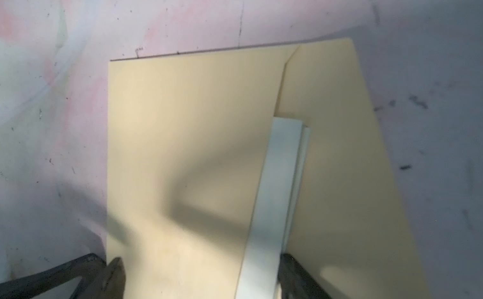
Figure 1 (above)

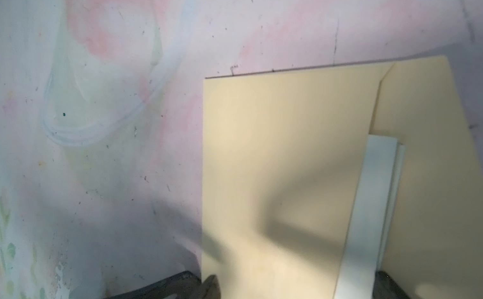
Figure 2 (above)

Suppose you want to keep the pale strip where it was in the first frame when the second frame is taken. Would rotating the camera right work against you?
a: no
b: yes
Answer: a
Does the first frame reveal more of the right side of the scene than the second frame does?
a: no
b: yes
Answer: b
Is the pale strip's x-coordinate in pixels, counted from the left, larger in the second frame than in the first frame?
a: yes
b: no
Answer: a
